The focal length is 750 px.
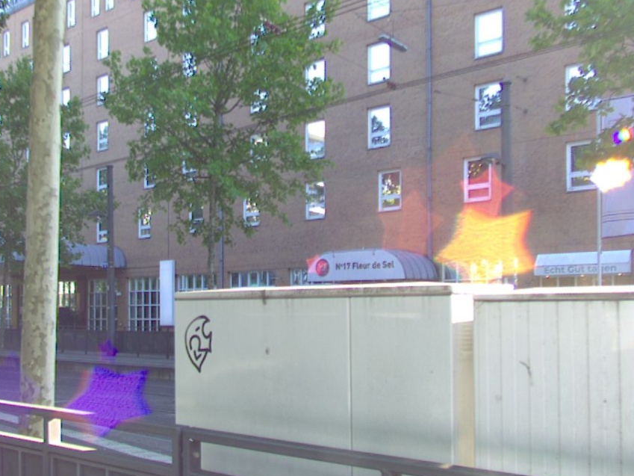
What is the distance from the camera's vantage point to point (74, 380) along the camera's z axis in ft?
59.9

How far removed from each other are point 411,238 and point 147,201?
16699 mm

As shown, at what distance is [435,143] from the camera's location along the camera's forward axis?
31.9 metres

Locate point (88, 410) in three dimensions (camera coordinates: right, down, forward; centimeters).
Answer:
(-386, 283, 1208)

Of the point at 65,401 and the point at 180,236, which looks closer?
the point at 65,401

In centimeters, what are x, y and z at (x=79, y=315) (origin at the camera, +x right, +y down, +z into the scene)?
(-1460, 460, 4407)

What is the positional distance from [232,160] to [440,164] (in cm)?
1367

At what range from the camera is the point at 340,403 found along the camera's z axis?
14.0 meters

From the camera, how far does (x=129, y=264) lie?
139ft

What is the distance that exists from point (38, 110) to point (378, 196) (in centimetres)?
2991

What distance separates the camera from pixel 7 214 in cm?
2817

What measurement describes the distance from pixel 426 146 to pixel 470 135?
1.85 metres

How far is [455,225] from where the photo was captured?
102 feet

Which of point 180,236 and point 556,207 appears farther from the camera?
point 556,207

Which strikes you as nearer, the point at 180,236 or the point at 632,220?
the point at 180,236

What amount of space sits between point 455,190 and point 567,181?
13.7ft

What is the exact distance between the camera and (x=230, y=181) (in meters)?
18.7

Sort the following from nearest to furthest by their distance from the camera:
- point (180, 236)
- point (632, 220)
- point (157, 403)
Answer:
point (157, 403) → point (180, 236) → point (632, 220)

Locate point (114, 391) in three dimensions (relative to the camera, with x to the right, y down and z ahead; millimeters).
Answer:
(-4397, 3242, 15628)

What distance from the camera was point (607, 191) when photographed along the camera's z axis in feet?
92.0

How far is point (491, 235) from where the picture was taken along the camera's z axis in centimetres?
3027

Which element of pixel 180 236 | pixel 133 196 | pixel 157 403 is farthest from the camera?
pixel 133 196

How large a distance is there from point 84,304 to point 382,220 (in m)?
21.1
